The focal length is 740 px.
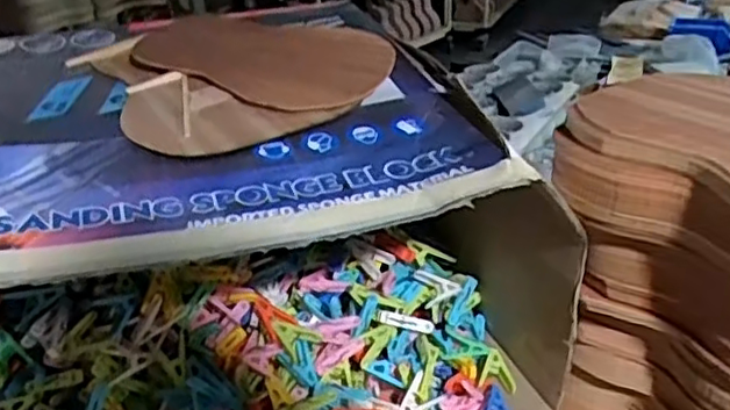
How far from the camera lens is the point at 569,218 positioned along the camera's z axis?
586mm

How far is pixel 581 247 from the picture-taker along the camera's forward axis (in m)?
0.61

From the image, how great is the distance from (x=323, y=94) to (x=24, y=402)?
15.63 inches

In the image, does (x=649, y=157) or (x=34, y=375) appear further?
(x=34, y=375)

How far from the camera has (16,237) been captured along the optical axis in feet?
1.61

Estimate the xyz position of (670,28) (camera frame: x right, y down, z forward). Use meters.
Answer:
(0.934, -0.541, 2.285)

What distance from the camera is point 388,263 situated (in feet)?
2.64

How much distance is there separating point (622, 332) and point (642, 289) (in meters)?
0.06

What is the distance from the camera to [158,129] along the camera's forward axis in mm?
625

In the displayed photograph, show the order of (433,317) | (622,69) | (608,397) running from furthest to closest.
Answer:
(622,69), (433,317), (608,397)

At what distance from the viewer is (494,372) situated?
75.8 centimetres

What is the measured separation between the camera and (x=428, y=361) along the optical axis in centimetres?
75.0

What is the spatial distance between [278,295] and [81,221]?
0.28 m

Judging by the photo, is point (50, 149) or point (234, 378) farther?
point (234, 378)

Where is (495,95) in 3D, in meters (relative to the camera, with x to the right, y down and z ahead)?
(0.258, -0.216, 1.463)

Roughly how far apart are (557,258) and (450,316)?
17.9 cm

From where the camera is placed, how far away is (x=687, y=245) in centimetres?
54.8

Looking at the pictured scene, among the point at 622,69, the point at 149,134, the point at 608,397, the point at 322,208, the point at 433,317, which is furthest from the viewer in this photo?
the point at 622,69

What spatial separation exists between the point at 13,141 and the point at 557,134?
446 mm

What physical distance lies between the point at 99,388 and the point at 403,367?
0.30 meters

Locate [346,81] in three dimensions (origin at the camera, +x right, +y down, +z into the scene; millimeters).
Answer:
(-18, -120, 719)

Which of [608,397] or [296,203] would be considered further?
[608,397]

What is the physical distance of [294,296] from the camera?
78.0cm
